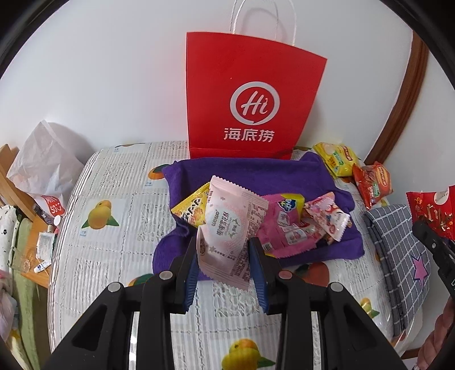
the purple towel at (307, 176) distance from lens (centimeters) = 37.0
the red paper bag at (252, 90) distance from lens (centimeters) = 23.5
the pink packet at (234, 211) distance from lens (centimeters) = 12.2
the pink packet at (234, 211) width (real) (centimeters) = 3.5
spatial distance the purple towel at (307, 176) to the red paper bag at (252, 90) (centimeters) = 23.3
